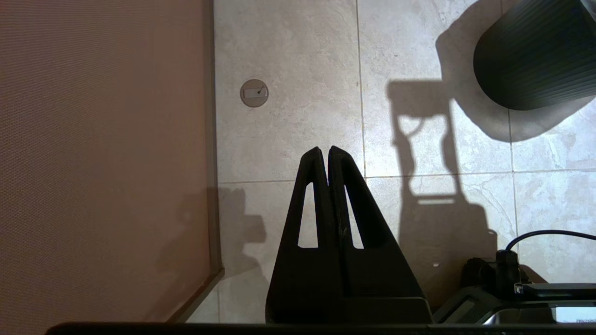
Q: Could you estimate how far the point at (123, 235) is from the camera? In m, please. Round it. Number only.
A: 0.32
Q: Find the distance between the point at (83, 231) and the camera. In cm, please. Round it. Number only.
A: 26
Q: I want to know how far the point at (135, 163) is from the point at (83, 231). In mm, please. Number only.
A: 109
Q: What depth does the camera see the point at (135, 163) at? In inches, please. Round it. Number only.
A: 14
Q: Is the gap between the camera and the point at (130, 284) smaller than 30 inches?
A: yes
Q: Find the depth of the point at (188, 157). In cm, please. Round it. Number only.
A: 50
